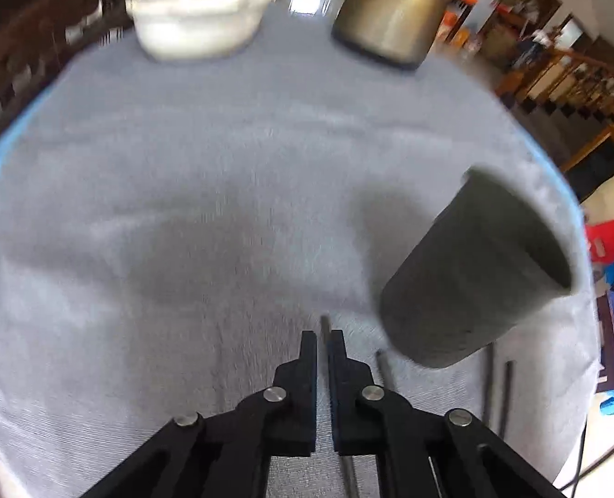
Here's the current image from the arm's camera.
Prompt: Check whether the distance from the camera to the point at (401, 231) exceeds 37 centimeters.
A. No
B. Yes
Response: A

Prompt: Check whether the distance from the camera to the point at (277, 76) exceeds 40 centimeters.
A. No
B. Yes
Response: A

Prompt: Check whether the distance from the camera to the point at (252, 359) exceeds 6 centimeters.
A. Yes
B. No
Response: A

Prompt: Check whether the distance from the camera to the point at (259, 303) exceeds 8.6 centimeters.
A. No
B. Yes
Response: B

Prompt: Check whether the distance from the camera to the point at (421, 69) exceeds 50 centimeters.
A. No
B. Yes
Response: A

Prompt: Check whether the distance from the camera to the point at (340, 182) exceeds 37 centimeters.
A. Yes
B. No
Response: B

